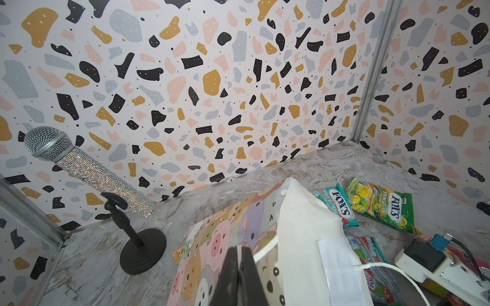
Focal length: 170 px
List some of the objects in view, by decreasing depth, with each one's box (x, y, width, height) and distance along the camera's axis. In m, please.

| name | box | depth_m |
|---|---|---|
| teal candy bag | [310, 183, 49, 44] | 0.497 |
| green candy bag | [346, 177, 69, 56] | 0.465 |
| black microphone stand | [101, 193, 65, 82] | 0.453 |
| silver rhinestone microphone | [24, 126, 131, 91] | 0.260 |
| black power adapter | [404, 237, 42, 35] | 0.220 |
| blue plug | [428, 234, 22, 18] | 0.216 |

